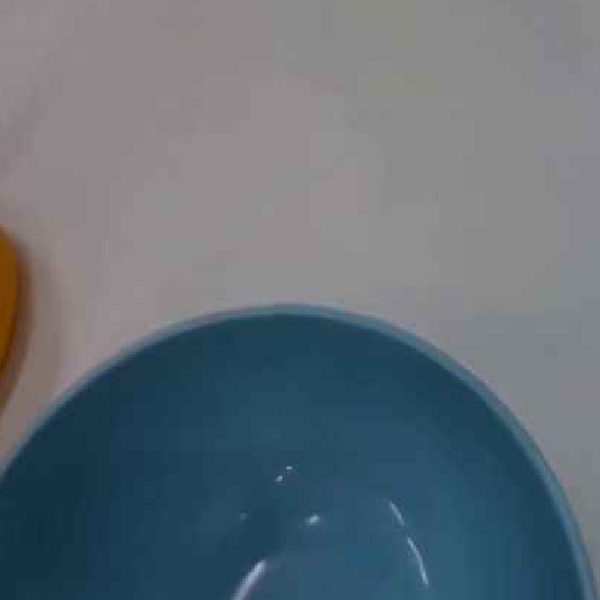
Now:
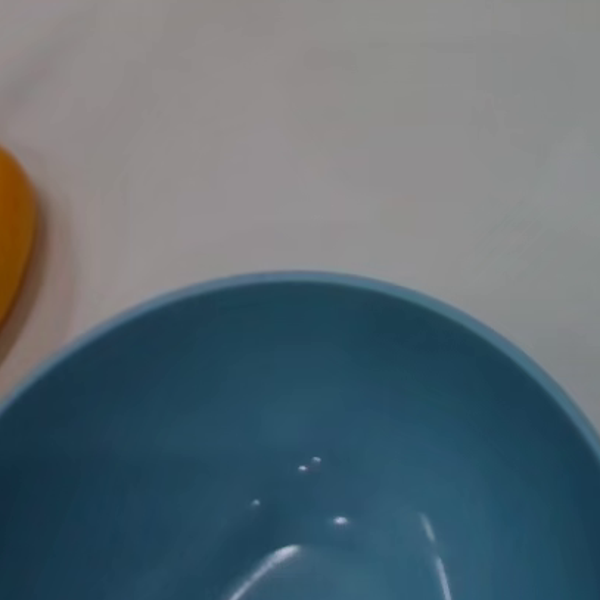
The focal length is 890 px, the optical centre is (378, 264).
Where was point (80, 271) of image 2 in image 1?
[64, 315]
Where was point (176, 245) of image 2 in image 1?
[148, 279]
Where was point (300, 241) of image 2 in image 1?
[259, 262]
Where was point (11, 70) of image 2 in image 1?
out of view
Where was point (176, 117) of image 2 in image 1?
[136, 156]
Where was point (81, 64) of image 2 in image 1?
[44, 115]
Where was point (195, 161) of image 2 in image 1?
[157, 197]
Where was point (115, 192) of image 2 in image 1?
[88, 235]
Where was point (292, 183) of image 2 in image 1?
[248, 208]
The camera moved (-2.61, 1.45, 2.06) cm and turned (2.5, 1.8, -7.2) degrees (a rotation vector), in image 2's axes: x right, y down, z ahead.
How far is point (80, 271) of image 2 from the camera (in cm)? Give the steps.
Same point in image 1: (64, 315)
Lens distortion: small
Corrected for the turn = (64, 315) rotated by (-2.5, -1.8, 7.2) degrees = (25, 313)
Disparity in x = 25 - 80 = -55 px
Pixels from centre = 25 - 378 = -353 px
Depth = (focal length * move right - pixels from centre * move ahead) / disparity = (890 * (-2.61) - (-353) * 2.06) / (-55) = (-2322.9 - (-727.18)) / (-55) = -1595.72 / (-55) = 29.0 cm
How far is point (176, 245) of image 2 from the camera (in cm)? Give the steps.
Same point in image 1: (148, 279)
Lens distortion: small
Corrected for the turn = (148, 279) rotated by (-2.5, -1.8, 7.2) degrees = (115, 287)
Disparity in x = 115 - 176 = -61 px
Pixels from centre = 115 - 378 = -263 px
Depth = (focal length * move right - pixels from centre * move ahead) / disparity = (890 * (-2.61) - (-263) * 2.06) / (-61) = (-2322.9 - (-541.78)) / (-61) = -1781.12 / (-61) = 29.2 cm
